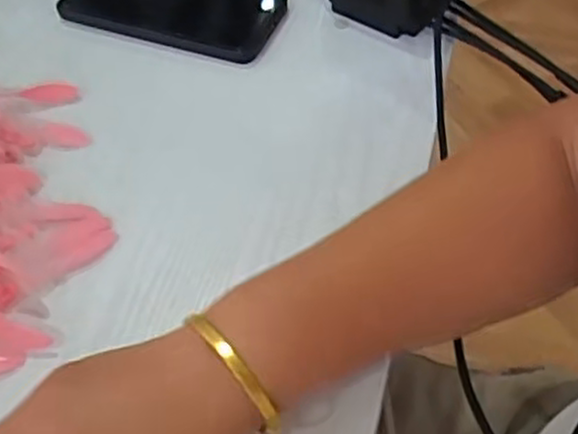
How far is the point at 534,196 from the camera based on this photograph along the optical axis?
0.343 metres

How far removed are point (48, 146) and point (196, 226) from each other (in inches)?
4.48

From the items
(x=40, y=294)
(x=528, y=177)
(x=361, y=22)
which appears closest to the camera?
(x=528, y=177)

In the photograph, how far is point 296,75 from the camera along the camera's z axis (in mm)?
501

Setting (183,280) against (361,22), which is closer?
(183,280)

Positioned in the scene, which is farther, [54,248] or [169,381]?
[54,248]

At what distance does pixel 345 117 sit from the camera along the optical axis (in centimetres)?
48.0

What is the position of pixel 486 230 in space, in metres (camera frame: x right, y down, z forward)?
(0.093, 0.006, 0.341)

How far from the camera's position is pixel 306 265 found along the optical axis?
0.333 metres

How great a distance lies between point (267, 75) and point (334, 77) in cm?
4.6

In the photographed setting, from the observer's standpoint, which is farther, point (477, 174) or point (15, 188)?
point (15, 188)

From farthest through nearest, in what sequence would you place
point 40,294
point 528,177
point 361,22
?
point 361,22
point 40,294
point 528,177

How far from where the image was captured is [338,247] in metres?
0.339

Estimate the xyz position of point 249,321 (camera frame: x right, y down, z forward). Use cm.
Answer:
(-1.6, 4.4, 32.2)

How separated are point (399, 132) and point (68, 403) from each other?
263mm

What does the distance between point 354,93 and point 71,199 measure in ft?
0.631

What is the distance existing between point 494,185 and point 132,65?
287 millimetres

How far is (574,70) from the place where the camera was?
190.1 centimetres

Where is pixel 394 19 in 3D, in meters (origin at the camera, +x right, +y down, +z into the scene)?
(0.073, -0.138, 0.500)

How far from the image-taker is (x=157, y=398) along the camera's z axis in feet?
0.979

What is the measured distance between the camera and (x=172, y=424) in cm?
29.5

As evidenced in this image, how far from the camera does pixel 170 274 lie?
0.414 metres

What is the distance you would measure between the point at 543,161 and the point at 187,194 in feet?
0.685
